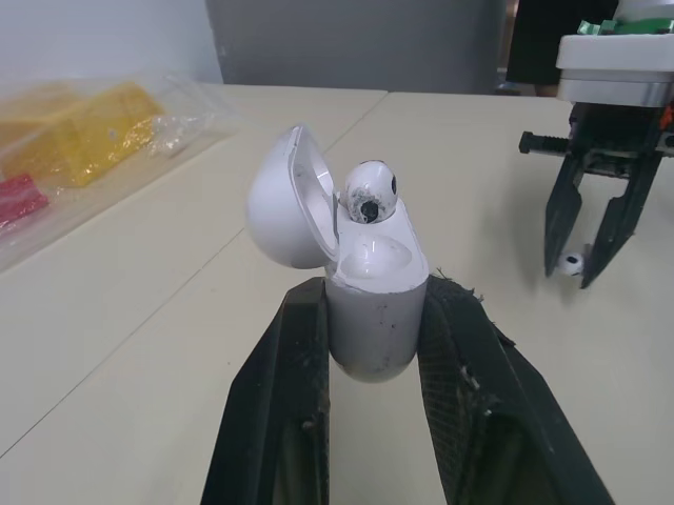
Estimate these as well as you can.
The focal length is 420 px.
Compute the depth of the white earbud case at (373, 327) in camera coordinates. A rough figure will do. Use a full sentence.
The picture puts the white earbud case at (373, 327) at a depth of 0.08 m.
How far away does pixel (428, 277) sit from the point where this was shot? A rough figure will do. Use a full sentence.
Seen from the camera, pixel (428, 277) lies at a depth of 0.08 m.
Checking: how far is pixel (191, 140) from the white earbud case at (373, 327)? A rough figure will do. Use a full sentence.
A string stretched from pixel (191, 140) to the white earbud case at (373, 327) would measure 0.47 m.
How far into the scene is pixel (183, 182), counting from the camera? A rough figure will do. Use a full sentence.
As far as I can tell, pixel (183, 182) is 0.44 m from the camera.
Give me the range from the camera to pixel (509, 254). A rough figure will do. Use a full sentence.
Pixel (509, 254) has a depth from the camera of 0.29 m.
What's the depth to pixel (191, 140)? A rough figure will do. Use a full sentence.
The distance between the lens and pixel (191, 140) is 0.48 m.
